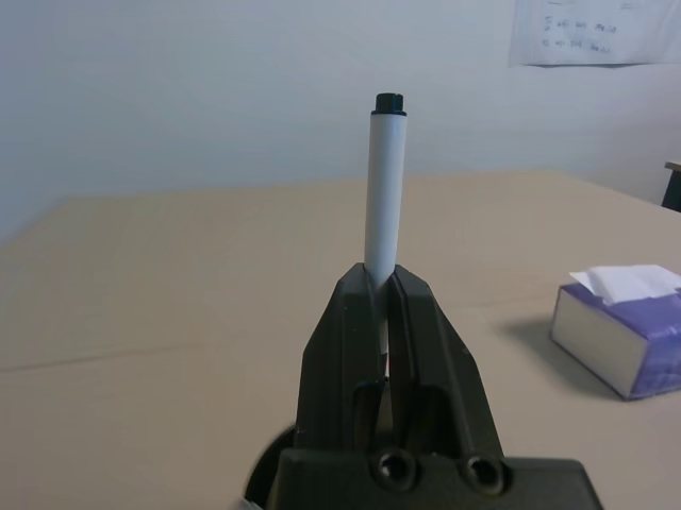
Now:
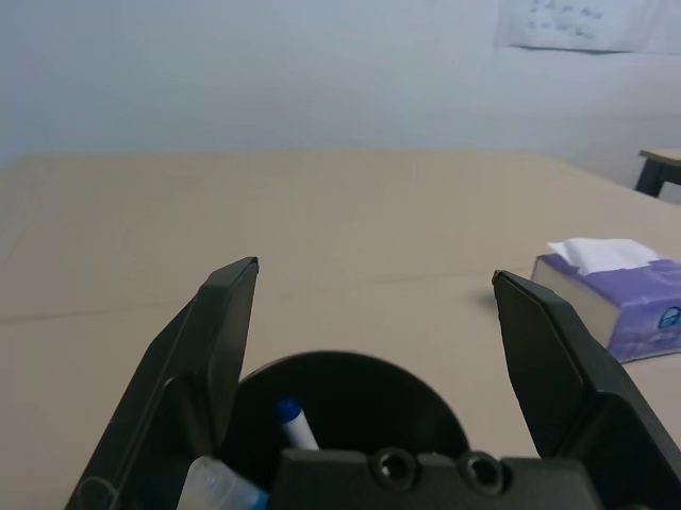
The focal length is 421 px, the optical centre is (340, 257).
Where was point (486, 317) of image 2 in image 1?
[516, 348]
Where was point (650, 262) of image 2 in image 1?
[677, 289]
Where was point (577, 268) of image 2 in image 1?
[601, 298]
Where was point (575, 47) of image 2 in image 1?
[591, 62]
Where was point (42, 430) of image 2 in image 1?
[86, 471]
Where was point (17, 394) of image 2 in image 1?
[62, 435]
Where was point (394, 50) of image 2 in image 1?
[409, 76]
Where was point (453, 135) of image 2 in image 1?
[472, 155]
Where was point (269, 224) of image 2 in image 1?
[293, 256]
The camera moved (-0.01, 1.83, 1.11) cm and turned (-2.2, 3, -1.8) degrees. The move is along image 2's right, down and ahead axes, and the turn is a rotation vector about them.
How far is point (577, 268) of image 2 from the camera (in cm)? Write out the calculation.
In image 1: (601, 298)
Lens distortion: small
With the camera's turn undone = (601, 298) rotated by (2.2, -3, 1.8) degrees = (570, 288)
Disparity in y = 288 - 268 = 20 px
Pixels from centre = 288 - 257 = 31 px
Depth = (focal length · move down - pixels from centre · move ahead) / disparity = (421 · 1.83 - 31 · 1.11) / 20 = (770.43 - 34.41) / 20 = 736.02 / 20 = 36.8 cm
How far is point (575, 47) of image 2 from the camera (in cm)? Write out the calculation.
In image 1: (591, 62)
Lens distortion: small
With the camera's turn undone = (591, 62) rotated by (2.2, -3, 1.8) degrees = (572, 56)
Disparity in y = 56 - 47 = 9 px, too small to triangulate
Depth ≈ 109.7 cm
